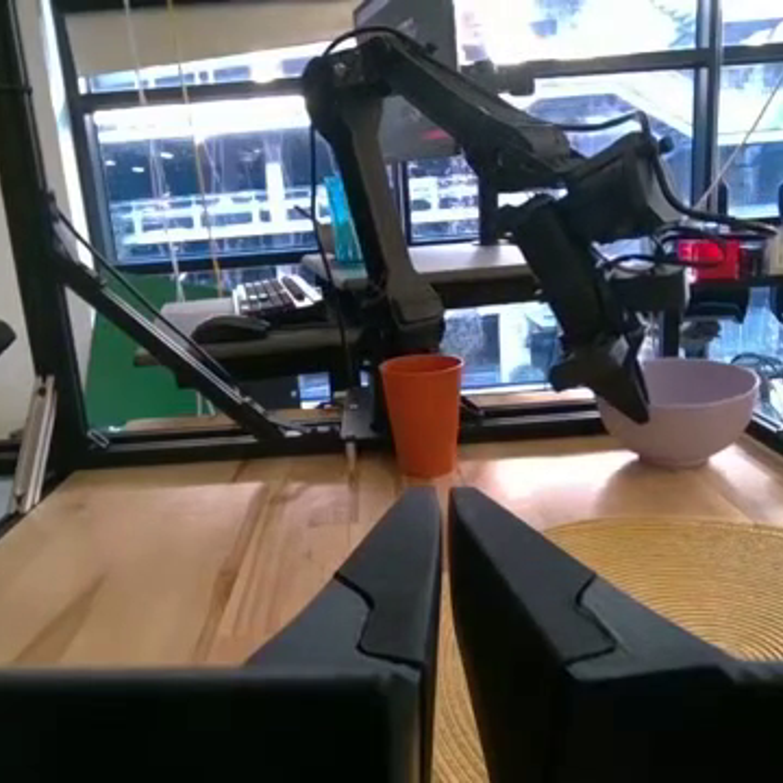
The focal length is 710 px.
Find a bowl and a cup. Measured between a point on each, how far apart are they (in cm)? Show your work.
Bowl: pixel (670, 433), depth: about 63.0 cm
Cup: pixel (420, 377), depth: about 65.7 cm
Difference in the image plane: about 22.7 cm
Depth difference = 65.7 - 63.0 = 2.7 cm
Distance = sqrt(difference in the image plane^2 + depth difference^2) = sqrt(22.7^2 + 2.7^2) = 22.9 cm
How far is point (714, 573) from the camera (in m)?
0.47
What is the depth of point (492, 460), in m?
0.70
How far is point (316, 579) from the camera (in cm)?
50.4
